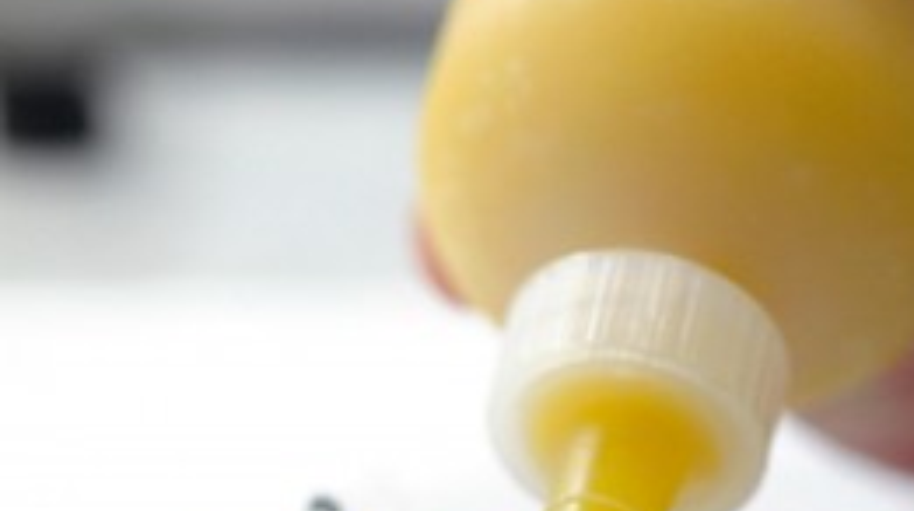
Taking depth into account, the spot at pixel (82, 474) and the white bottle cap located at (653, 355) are 5 inches apart.
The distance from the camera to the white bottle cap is 13 inches.
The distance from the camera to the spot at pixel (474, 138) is 13 inches.
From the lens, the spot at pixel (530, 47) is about 13 inches away.
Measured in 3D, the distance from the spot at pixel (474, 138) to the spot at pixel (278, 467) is 4 inches.
